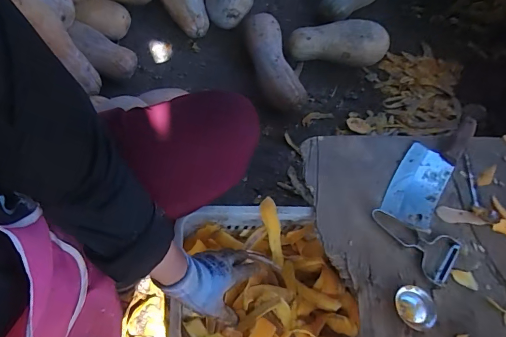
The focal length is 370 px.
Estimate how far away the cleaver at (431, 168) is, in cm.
68.2
